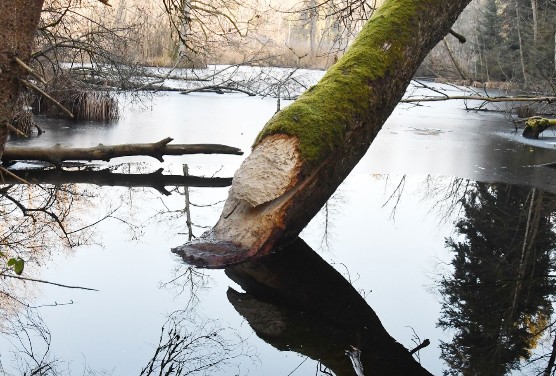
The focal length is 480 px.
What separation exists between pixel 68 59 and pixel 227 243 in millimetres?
8729

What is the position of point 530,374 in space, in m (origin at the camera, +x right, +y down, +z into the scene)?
(1.44, 1.06, 2.77)

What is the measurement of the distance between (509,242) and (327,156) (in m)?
2.18

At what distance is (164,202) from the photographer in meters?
5.92

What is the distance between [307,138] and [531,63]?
57.3ft

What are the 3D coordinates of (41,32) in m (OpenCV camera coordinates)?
(-3.15, -2.08, 6.44)

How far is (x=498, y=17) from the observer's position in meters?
23.4

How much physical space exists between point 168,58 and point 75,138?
752 cm

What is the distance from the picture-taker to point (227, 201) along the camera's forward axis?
455 centimetres

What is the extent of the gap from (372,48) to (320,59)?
1594 cm

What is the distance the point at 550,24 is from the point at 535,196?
11.6m

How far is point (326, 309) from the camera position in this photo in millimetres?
3401

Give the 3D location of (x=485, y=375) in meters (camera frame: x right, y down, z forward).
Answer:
(1.17, 1.06, 2.73)

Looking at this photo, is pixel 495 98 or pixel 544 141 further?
pixel 544 141

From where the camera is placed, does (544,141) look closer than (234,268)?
No

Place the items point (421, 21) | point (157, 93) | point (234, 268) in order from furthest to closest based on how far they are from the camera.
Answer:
point (157, 93), point (421, 21), point (234, 268)

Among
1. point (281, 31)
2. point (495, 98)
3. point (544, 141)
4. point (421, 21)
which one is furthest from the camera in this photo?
point (281, 31)

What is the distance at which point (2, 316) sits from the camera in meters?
3.03

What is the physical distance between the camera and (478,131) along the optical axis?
42.2 feet

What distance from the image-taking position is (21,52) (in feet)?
7.08

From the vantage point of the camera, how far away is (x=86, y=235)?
4.65m

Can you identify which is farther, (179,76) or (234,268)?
(179,76)

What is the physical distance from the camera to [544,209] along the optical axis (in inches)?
241
